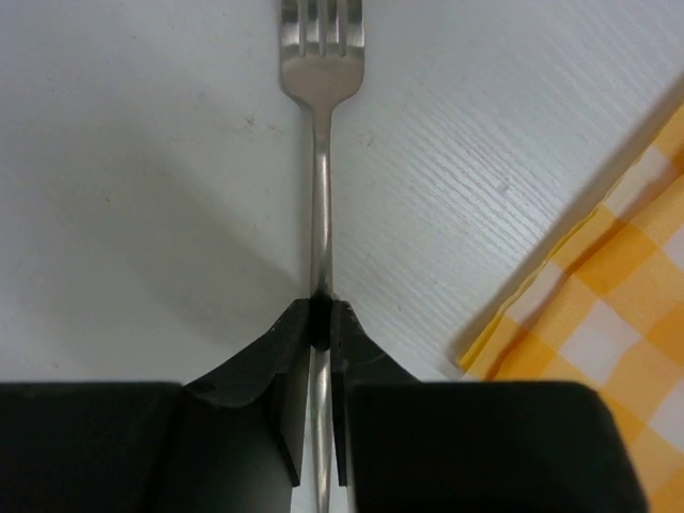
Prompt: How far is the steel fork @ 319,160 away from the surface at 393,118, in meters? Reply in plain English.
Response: The estimated distance from the surface at 393,118 to the steel fork @ 319,160 is 0.029 meters.

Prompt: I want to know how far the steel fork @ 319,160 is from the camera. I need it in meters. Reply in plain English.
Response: From the lens, the steel fork @ 319,160 is about 0.138 meters away.

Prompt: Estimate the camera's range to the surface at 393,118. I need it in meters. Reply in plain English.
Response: From where the picture was taken, the surface at 393,118 is about 0.139 meters away.

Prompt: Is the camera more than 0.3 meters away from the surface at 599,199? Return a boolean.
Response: false

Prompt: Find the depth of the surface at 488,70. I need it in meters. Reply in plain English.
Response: The surface at 488,70 is at a depth of 0.137 meters.

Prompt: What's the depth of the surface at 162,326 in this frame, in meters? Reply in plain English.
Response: The surface at 162,326 has a depth from the camera of 0.149 meters.

